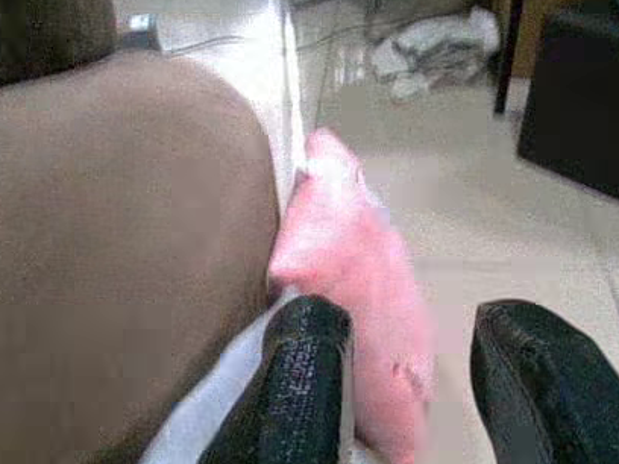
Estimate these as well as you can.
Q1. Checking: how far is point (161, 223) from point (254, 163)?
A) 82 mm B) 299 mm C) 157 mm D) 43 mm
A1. C

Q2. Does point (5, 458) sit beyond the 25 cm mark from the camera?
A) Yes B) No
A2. A

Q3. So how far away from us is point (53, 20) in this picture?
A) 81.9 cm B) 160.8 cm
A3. A

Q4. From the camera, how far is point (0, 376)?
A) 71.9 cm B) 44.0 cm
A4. B

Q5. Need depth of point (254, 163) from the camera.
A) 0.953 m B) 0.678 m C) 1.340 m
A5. B

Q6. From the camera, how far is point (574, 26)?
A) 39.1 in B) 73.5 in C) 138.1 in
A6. A

